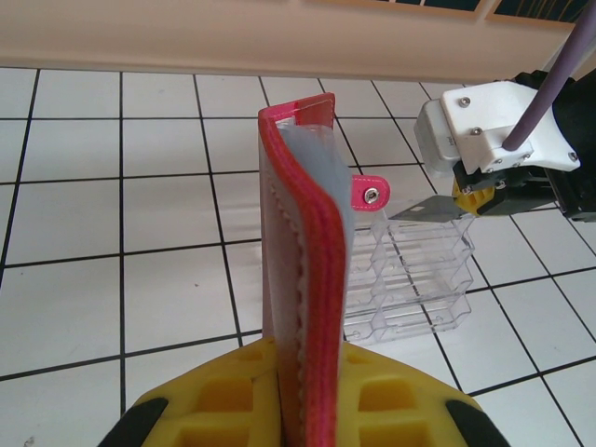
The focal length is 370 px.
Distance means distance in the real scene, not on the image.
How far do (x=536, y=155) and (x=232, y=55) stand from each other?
0.503 m

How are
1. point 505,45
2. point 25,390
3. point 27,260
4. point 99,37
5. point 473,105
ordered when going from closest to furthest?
point 473,105, point 25,390, point 27,260, point 99,37, point 505,45

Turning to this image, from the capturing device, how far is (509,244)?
1.582 feet

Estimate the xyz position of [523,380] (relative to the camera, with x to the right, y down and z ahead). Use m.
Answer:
(0.234, 0.159, 0.374)

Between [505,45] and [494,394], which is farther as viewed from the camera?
[505,45]

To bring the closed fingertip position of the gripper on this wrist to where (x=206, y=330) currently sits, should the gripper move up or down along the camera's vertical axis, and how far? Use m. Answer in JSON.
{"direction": "down", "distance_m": 0.062}

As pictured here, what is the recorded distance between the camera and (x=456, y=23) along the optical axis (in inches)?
25.11

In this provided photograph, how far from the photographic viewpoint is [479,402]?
1.150 ft

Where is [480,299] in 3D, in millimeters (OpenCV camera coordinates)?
(213, 85, 422)

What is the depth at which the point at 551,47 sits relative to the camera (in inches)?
29.04

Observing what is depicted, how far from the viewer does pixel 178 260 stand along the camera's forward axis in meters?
0.370

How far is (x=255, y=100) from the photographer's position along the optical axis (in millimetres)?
542

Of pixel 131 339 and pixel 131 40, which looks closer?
pixel 131 339

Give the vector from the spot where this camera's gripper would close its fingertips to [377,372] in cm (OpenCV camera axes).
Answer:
(1.5, -0.5, -2.0)

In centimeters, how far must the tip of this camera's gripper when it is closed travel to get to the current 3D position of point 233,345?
25.8

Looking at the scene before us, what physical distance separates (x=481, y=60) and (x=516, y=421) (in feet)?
2.131

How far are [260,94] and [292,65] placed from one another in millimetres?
111

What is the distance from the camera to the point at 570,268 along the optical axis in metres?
0.480

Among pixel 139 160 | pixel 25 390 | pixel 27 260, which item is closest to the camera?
pixel 25 390

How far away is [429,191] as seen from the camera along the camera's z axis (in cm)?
50.8

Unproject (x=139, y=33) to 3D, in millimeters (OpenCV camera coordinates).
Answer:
(-223, -272, 518)

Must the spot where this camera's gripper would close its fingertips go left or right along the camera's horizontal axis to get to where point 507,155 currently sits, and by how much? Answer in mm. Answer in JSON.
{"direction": "right", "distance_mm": 98}

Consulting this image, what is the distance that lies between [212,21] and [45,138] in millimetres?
280

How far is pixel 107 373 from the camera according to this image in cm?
29.9

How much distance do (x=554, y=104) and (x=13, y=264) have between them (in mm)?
441

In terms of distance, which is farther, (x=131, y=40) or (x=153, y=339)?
(x=131, y=40)

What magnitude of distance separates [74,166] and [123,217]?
0.299 ft
